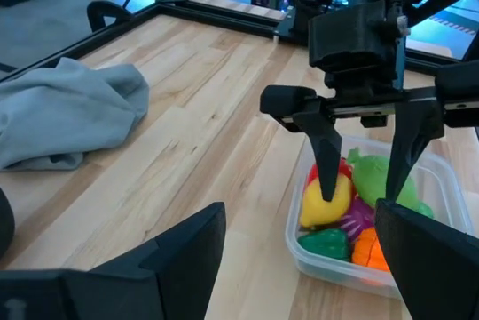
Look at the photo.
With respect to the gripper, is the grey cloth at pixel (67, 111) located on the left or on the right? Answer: left
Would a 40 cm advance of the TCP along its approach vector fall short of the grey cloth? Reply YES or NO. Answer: NO
